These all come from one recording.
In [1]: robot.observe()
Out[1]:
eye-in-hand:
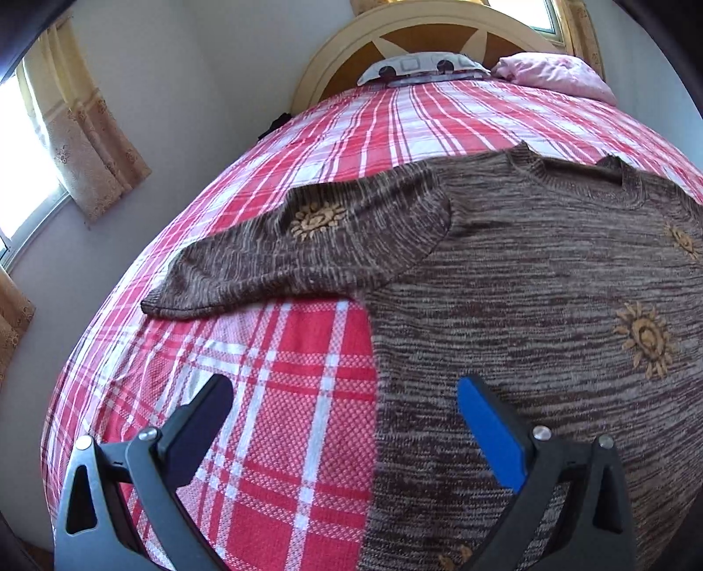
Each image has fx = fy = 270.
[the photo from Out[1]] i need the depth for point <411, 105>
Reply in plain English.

56.3 centimetres from the camera.

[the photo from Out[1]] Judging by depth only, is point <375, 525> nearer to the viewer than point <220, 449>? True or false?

True

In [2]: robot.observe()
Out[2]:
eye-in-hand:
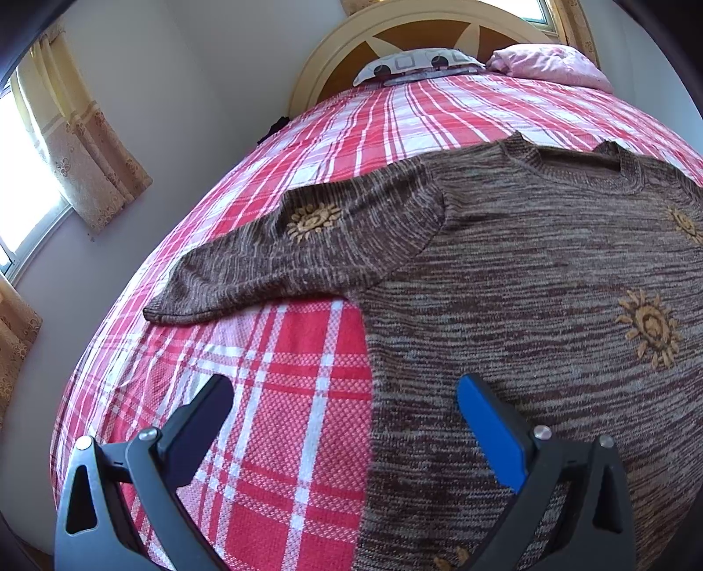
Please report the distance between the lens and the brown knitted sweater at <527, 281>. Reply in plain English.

Maybe 12.8 centimetres.

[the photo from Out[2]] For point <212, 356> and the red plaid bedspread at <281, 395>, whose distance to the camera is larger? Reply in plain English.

Point <212, 356>, I'd say.

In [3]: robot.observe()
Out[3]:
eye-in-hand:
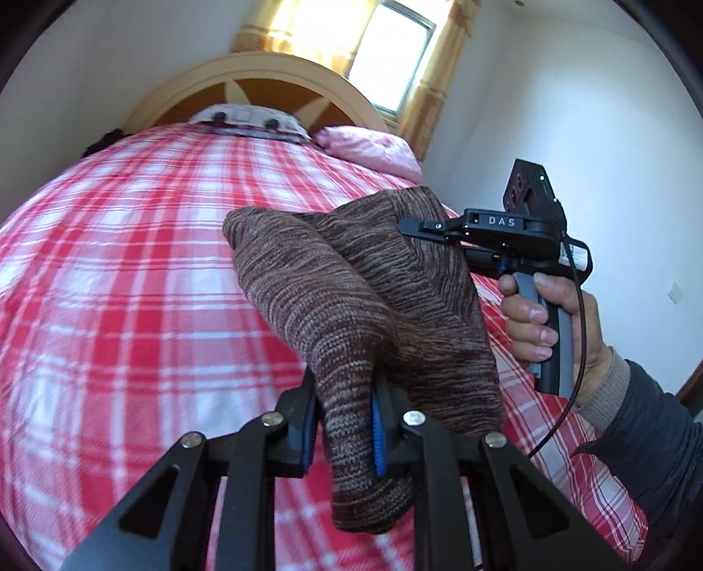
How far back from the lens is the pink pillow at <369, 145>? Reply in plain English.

130.0 centimetres from the camera.

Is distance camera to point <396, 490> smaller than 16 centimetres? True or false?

True

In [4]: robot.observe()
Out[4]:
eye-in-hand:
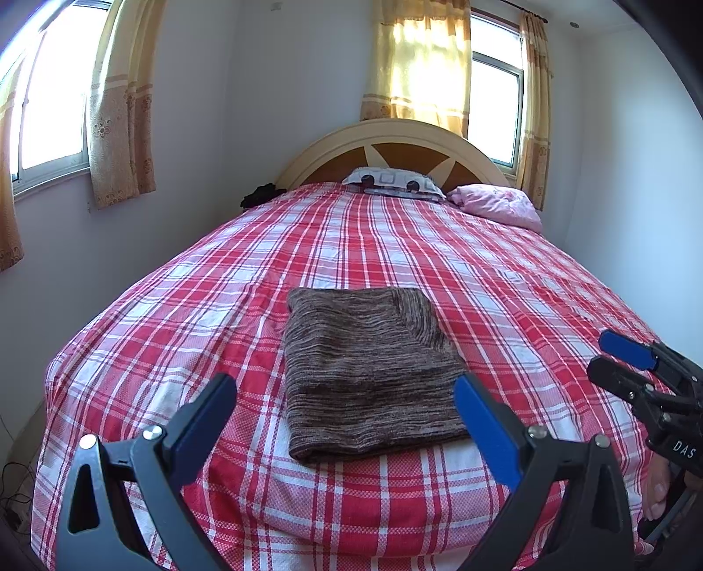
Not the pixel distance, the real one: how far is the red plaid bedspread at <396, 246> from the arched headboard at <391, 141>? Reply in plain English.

Roughly 138.6 centimetres.

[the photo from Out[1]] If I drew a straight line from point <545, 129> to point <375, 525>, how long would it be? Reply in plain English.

Approximately 55.5 centimetres.

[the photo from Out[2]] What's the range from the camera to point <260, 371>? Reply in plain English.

Roughly 15.7 centimetres.

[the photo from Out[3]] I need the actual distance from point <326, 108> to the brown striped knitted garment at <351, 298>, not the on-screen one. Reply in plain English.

Somewhere around 182.1 centimetres.

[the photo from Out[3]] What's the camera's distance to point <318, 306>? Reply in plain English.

11.2 centimetres from the camera.

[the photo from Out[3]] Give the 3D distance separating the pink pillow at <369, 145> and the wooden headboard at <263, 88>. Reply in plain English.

Looks like 78.0 centimetres.

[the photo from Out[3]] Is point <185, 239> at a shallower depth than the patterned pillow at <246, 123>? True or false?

True

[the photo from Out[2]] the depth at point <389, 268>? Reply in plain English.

It's 17.1 centimetres away.

